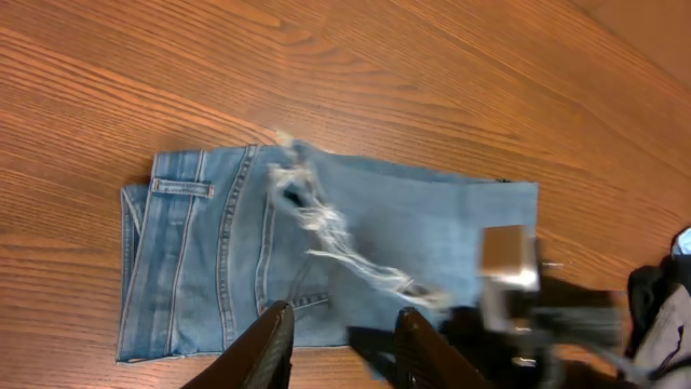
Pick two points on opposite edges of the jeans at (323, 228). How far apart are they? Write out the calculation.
Physical size ~ 21.5 cm
Edges: (317, 150), (332, 344)
Apparent size = sqrt((332 - 317)**2 + (344 - 150)**2) = 195 px
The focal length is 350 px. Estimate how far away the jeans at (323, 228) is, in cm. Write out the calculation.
Distance = focal length * physical size / apparent size = 350 * 21.5 / 195 = 38.6 cm
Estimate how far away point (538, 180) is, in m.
0.531
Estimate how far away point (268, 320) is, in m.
0.080
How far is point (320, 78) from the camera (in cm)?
40.5
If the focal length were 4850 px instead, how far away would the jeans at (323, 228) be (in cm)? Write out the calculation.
Distance = focal length * physical size / apparent size = 4850 * 21.5 / 195 = 534.7 cm
